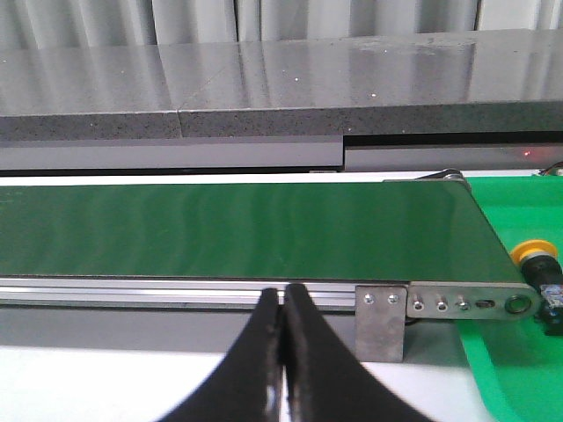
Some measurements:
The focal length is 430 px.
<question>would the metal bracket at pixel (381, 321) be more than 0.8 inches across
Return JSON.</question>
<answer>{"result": true}</answer>
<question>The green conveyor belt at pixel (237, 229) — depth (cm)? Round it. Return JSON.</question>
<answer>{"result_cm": 36}</answer>
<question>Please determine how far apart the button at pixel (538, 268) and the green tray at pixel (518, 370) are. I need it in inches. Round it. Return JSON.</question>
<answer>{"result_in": 4}</answer>
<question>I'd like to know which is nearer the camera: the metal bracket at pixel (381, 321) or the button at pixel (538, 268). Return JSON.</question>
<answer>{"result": "metal bracket"}</answer>
